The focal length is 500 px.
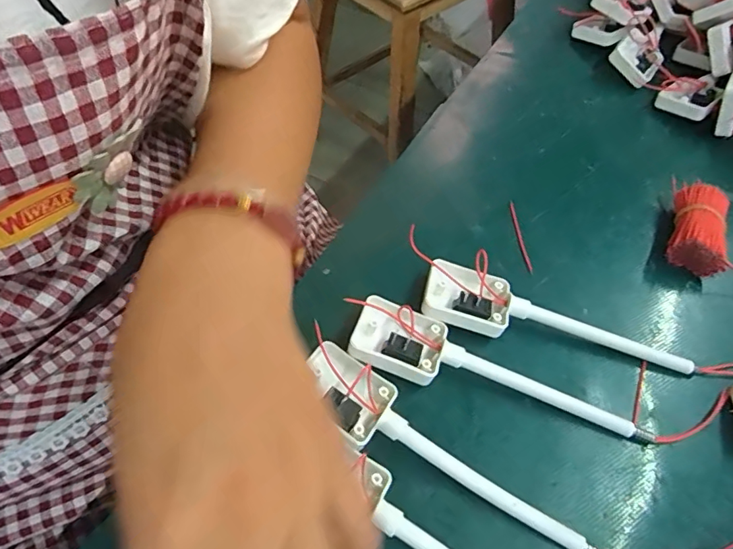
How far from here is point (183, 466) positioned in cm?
14.1

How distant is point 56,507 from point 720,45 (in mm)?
565

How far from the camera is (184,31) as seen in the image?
8.06 inches

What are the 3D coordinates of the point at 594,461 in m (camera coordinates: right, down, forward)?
(0.114, 0.094, 0.248)

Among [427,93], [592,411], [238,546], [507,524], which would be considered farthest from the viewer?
[427,93]

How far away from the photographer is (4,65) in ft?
0.469

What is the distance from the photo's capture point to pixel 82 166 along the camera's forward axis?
18.1 cm

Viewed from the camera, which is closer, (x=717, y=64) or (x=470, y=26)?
(x=717, y=64)

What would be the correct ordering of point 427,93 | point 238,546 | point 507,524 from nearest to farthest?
point 238,546
point 507,524
point 427,93

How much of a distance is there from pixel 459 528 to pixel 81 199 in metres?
0.210

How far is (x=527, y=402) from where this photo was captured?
0.263m

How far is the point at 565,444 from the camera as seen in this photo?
0.826ft

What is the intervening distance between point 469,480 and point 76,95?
22.1cm

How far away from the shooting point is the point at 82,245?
22.3cm

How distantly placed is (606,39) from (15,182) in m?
0.446

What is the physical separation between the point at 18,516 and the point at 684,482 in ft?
1.214

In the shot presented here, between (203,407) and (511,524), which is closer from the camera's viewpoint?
(203,407)

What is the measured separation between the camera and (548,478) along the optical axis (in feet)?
0.793

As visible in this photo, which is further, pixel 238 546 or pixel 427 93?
pixel 427 93

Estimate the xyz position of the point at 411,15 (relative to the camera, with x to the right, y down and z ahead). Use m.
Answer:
(0.083, -0.474, 0.906)

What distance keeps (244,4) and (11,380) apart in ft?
0.740

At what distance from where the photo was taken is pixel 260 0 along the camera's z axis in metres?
0.242

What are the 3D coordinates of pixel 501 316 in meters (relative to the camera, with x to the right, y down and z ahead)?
(0.074, 0.023, 0.272)
